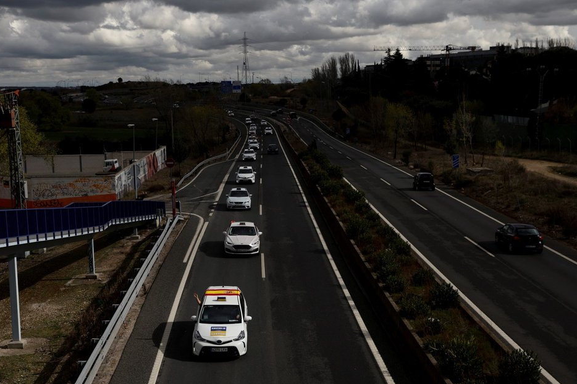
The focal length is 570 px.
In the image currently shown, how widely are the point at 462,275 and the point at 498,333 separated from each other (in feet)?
22.1

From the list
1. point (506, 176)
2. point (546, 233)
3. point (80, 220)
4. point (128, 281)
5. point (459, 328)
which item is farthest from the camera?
point (506, 176)

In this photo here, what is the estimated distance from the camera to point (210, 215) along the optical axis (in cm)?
3855

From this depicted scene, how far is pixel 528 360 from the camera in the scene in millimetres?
13281

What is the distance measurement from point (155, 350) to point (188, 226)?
18721 mm

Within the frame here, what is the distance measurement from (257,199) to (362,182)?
12.2 m

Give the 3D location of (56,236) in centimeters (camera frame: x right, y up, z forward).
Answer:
(-988, -188, 2405)

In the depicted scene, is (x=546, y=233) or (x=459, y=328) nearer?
(x=459, y=328)

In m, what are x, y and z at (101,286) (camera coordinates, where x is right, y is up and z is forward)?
(-8.98, -4.53, 27.15)

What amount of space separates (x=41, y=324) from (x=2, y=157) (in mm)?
26756

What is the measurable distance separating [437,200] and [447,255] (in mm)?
16175

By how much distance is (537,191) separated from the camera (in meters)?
41.8

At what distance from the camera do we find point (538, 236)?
1111 inches

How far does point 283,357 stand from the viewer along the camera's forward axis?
1625 centimetres

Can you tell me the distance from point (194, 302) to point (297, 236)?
39.8 ft

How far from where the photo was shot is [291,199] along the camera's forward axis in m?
44.6

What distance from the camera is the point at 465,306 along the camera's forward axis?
62.2 ft

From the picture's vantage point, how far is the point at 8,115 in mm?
29276

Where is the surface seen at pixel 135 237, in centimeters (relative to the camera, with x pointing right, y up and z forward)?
(-984, -296, 3635)

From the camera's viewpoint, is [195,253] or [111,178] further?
[111,178]

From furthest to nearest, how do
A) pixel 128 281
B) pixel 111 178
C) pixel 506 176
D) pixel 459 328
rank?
pixel 111 178 → pixel 506 176 → pixel 128 281 → pixel 459 328

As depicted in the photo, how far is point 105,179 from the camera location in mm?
62120

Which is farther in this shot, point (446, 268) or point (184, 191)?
point (184, 191)
